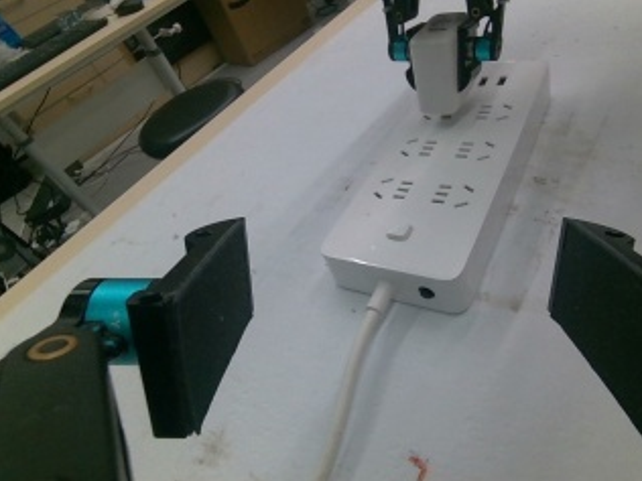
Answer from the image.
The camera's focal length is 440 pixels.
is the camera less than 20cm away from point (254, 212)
No

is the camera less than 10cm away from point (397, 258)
No

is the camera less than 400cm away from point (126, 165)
Yes

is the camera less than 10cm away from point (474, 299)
No

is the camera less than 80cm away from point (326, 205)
Yes

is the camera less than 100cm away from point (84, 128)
No

